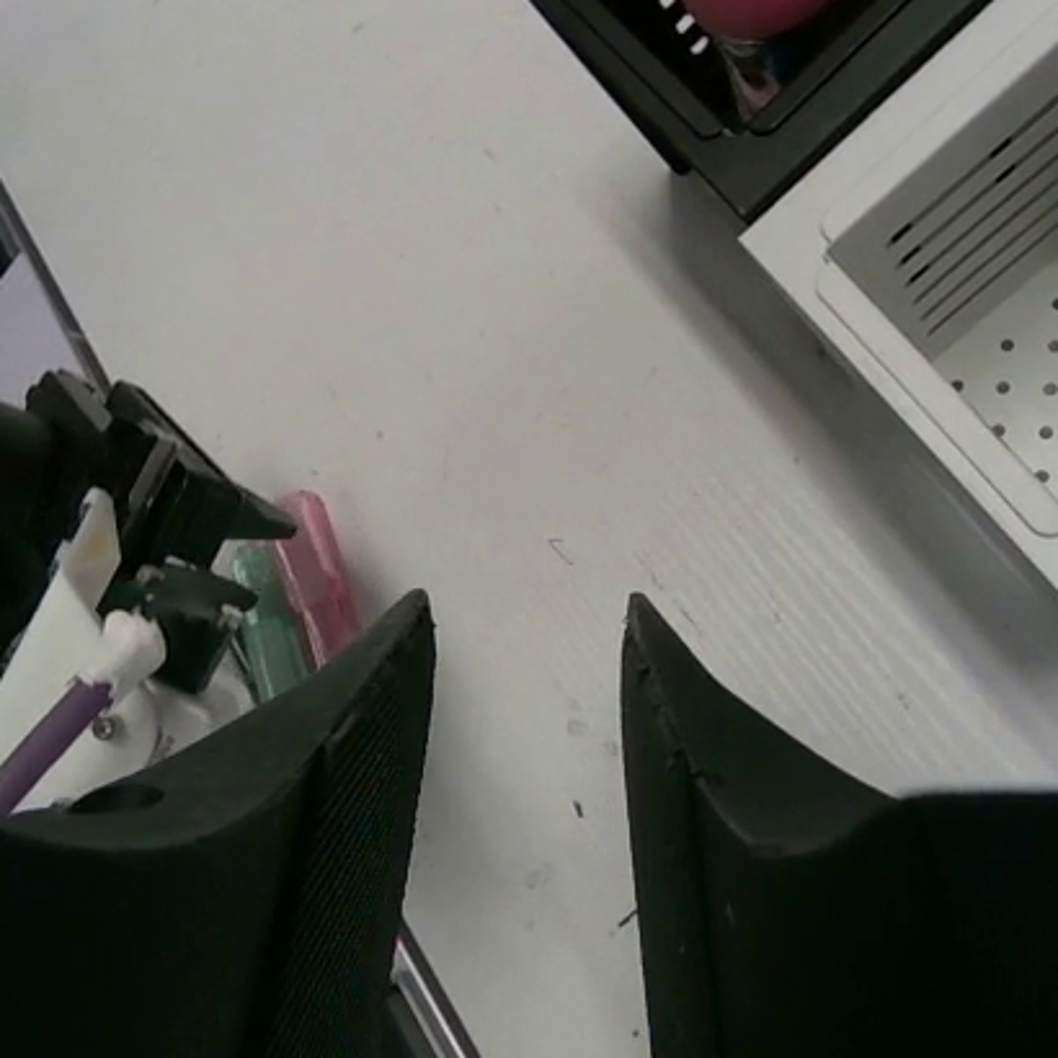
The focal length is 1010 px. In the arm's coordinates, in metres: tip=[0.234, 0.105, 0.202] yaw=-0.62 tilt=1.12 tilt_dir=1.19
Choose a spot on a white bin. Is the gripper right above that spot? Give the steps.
White bin: at (956, 205)
Where the gripper would land: (816, 656)
Error right in the picture ≈ 0.057 m
Error up in the picture ≈ 0.094 m
Picture right, in the arm's axes = (cos(yaw), sin(yaw)) = (cos(-0.62), sin(-0.62)) = (0.814, -0.581)
Picture up, in the arm's axes = (-sin(yaw), cos(yaw)) = (0.581, 0.814)
Move = error right * picture right + error up * picture up = 0.057 * (0.814, -0.581) + 0.094 * (0.581, 0.814) = (0.101, 0.043) m
New position = tip + move = (0.234, 0.105) + (0.101, 0.043) = (0.335, 0.148) m
Distance to move = sqrt(0.101^2 + 0.043^2) = 0.110 m
Lined up (within 0.02 m)? 0.110 >= 0.02, so no
